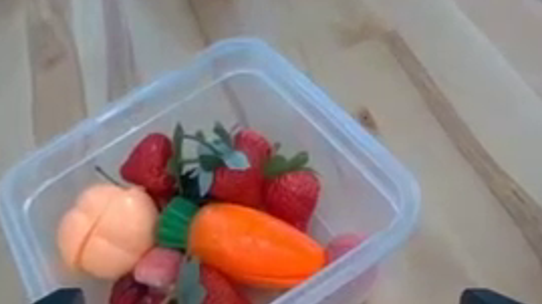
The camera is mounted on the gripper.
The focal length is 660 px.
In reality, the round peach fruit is 5.2 cm wide.
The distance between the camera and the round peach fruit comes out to 34.1 cm.
